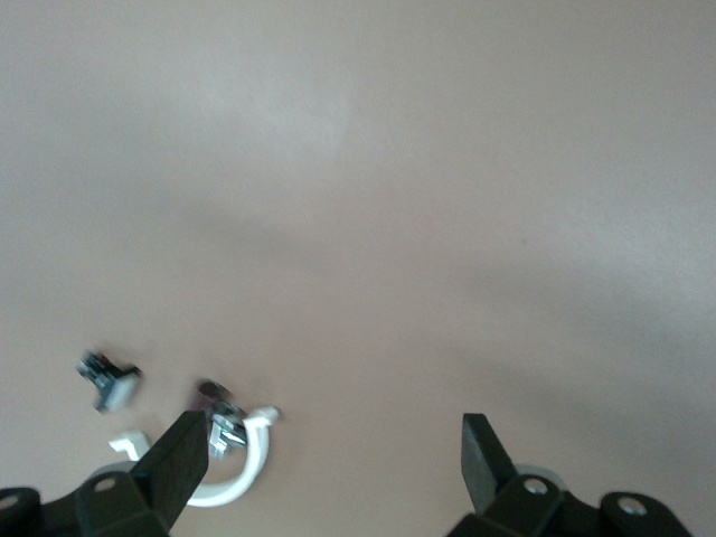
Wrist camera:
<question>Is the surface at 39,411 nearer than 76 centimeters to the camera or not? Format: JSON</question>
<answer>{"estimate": true}</answer>
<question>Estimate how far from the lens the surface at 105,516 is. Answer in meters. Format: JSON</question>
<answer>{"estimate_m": 0.092}</answer>
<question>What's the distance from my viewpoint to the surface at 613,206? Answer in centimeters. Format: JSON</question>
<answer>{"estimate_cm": 37.6}</answer>
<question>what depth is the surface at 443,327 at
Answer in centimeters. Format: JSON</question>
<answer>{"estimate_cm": 42.0}</answer>
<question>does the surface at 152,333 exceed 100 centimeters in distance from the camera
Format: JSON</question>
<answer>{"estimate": false}</answer>
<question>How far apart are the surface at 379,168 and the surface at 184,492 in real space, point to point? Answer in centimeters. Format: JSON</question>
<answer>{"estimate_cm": 32.7}</answer>
